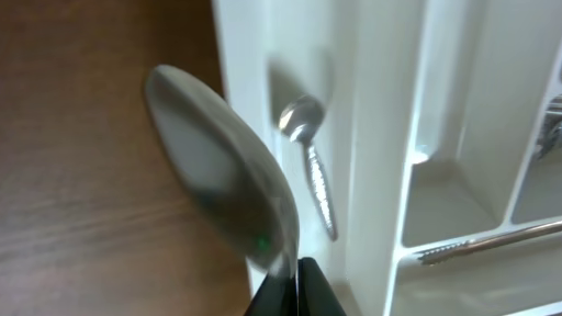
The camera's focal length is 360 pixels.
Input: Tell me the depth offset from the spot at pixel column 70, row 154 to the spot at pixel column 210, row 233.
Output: ~4.5 cm
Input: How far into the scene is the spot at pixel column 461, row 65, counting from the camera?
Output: ~22.1 cm
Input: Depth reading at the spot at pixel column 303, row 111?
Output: ~21.1 cm
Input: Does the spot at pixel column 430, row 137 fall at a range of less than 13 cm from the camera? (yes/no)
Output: No
